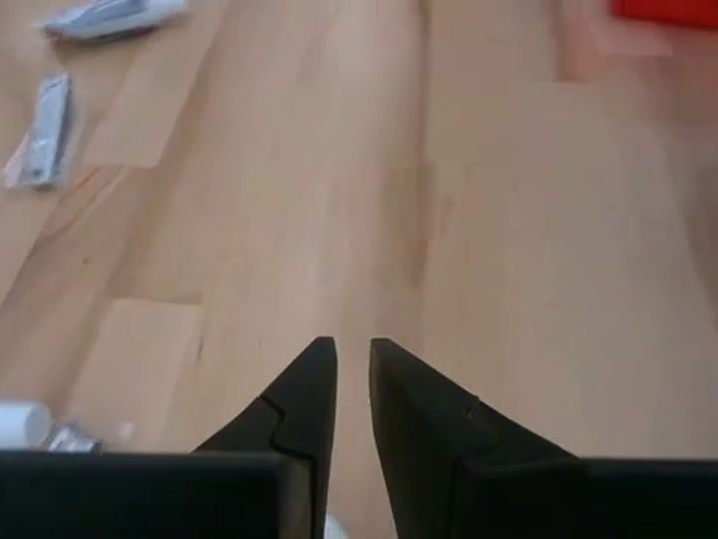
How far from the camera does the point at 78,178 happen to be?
24.1 centimetres

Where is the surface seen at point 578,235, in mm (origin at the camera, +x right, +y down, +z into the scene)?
(94, -14, 219)

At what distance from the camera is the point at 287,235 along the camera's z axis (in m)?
0.22

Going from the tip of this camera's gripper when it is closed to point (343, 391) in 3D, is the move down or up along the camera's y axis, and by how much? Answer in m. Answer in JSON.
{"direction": "down", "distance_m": 0.026}

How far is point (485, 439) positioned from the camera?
64mm

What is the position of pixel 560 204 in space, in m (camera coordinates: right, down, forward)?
(0.090, -0.029, 0.229)

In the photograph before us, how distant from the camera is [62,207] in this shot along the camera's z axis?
0.23m

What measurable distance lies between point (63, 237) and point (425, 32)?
9.44 inches

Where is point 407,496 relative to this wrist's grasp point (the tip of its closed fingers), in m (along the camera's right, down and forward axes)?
(0.007, 0.017, -0.032)

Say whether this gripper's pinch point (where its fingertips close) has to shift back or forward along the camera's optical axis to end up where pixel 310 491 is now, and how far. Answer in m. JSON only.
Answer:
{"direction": "back", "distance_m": 0.052}

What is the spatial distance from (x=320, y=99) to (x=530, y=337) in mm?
168

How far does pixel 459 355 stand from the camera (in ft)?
0.62

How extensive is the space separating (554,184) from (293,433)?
208 millimetres

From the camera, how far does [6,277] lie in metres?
0.21

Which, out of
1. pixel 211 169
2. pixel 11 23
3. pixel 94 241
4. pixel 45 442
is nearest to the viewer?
pixel 45 442

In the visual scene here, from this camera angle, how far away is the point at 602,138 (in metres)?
0.25

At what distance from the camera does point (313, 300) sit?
201 mm

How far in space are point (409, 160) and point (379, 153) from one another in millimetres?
16

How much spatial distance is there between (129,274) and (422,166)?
147mm

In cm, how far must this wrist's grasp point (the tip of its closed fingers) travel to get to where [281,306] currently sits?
9.6

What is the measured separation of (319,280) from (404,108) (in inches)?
4.60

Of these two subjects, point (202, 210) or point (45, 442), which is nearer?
point (45, 442)

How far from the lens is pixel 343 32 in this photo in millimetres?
308

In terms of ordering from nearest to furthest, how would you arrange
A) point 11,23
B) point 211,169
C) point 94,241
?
point 94,241 < point 211,169 < point 11,23

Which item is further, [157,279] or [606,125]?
[606,125]

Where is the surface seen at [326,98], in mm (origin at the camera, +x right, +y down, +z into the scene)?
(-19, -96, 272)

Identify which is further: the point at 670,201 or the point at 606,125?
the point at 606,125
